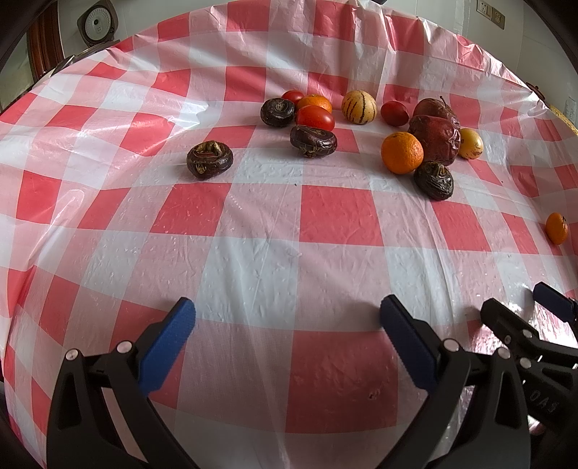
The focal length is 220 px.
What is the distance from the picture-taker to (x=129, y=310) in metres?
0.11

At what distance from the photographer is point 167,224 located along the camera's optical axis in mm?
150

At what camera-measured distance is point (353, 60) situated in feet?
0.68

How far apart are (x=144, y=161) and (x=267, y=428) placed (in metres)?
0.27

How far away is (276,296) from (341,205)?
8.2 centimetres

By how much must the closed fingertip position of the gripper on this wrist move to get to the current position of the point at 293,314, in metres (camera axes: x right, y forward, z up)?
(0.003, -0.018, -0.006)

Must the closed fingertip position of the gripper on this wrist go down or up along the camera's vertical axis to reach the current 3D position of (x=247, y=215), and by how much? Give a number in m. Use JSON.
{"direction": "up", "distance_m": 0.050}

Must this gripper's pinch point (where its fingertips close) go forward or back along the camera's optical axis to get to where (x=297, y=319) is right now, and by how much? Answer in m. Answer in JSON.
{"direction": "back", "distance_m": 0.020}

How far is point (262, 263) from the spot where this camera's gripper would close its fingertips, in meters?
0.03

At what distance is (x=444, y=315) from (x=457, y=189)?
143mm

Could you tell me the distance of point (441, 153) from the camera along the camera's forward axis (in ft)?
0.56

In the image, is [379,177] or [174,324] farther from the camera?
[379,177]

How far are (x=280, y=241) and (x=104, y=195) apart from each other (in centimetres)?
20.3

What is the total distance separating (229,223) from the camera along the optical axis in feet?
0.49

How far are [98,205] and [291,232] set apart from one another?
0.20 m

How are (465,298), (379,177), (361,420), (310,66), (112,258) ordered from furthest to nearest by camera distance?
1. (310,66)
2. (379,177)
3. (112,258)
4. (465,298)
5. (361,420)

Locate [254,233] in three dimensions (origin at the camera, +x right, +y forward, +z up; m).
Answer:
(-0.022, 0.144, 0.002)

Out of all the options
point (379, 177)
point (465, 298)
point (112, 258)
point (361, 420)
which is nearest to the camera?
point (361, 420)

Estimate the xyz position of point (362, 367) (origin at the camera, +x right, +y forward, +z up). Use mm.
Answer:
(37, 94, -66)

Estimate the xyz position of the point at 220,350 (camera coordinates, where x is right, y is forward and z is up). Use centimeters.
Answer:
(-3.5, 10.0, -5.8)

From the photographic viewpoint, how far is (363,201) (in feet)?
0.53

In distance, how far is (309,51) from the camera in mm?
208

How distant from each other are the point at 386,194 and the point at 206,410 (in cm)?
19.2

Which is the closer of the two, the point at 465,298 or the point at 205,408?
the point at 205,408

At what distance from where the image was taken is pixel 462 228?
14.6 centimetres

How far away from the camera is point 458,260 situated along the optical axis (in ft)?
0.42

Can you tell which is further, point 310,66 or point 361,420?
point 310,66
